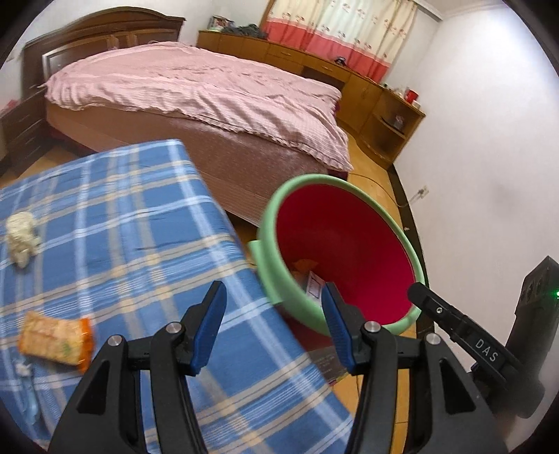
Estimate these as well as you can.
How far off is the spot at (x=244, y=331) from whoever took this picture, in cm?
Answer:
It's about 17.4 cm away.
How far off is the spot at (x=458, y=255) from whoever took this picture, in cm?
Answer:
It's about 84.8 cm away.
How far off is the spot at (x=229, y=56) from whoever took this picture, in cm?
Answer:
It's about 161.1 cm away.
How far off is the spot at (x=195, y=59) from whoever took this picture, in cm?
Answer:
It's about 124.2 cm away.
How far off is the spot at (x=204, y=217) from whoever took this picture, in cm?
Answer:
It's about 24.1 cm away.
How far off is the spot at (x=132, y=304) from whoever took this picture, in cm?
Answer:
It's about 15.3 cm away.
